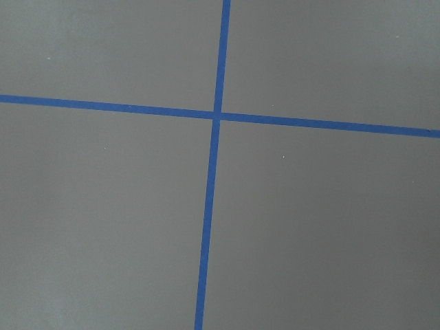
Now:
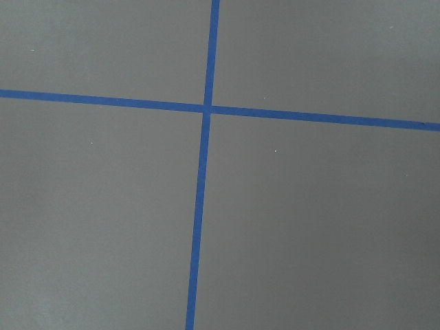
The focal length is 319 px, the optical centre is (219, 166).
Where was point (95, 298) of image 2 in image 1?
[106, 300]
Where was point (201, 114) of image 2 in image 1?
[210, 121]
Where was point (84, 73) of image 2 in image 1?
[98, 80]
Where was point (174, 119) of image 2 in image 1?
[185, 125]
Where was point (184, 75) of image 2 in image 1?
[195, 82]
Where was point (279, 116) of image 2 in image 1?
[287, 123]
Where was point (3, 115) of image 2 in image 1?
[20, 121]
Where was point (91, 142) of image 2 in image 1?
[104, 147]
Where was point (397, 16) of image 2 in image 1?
[402, 26]
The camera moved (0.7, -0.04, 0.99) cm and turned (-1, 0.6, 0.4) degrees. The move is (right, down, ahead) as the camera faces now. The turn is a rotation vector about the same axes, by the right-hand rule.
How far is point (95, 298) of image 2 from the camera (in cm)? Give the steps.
Same point in image 1: (106, 300)
Lens distortion: small
Corrected for the turn = (106, 300) rotated by (1, -0.6, -0.4) degrees = (104, 295)
Shift in x = 104 − 95 = 9 px, too small to triangulate
Depth by eye ≈ 39.5 cm
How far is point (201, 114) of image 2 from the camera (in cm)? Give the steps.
Same point in image 1: (210, 121)
Lens distortion: small
Corrected for the turn = (210, 121) rotated by (1, -0.6, -0.4) degrees = (206, 115)
Shift in x = 206 − 201 = 5 px, too small to triangulate
Depth by eye ≈ 39.6 cm
